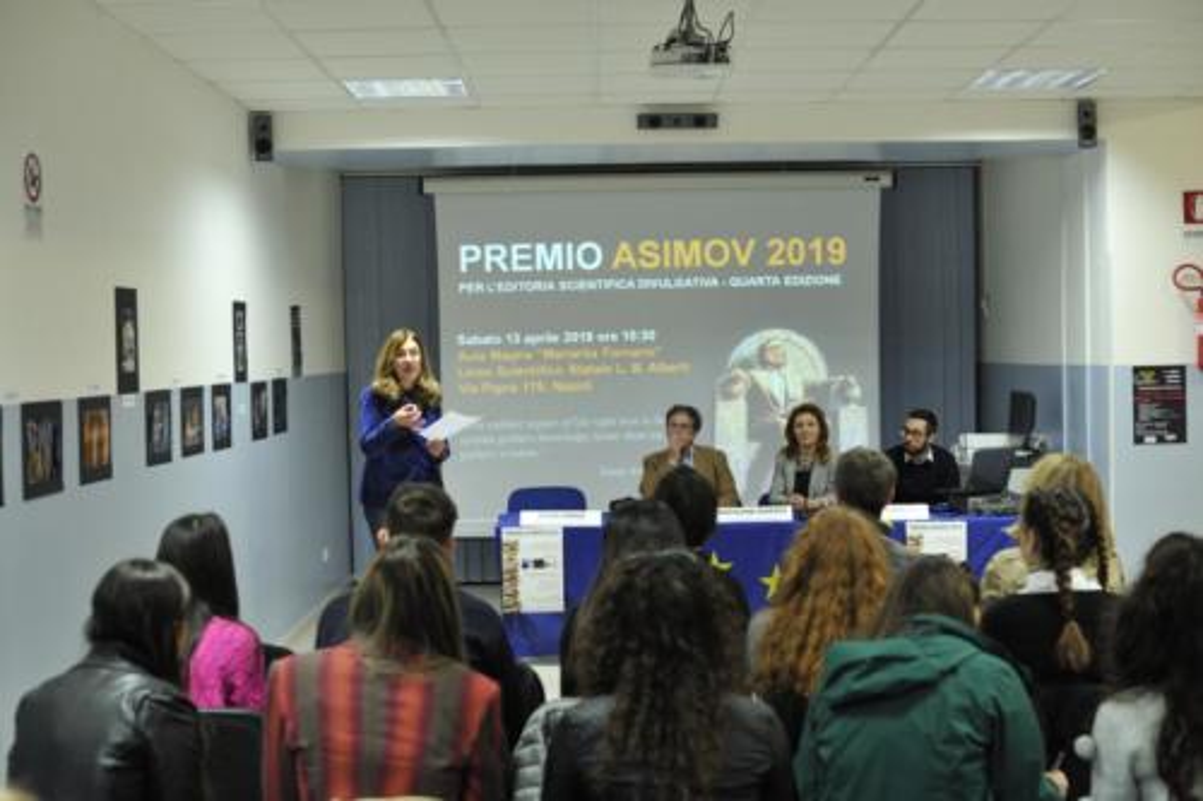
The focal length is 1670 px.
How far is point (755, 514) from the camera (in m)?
8.243
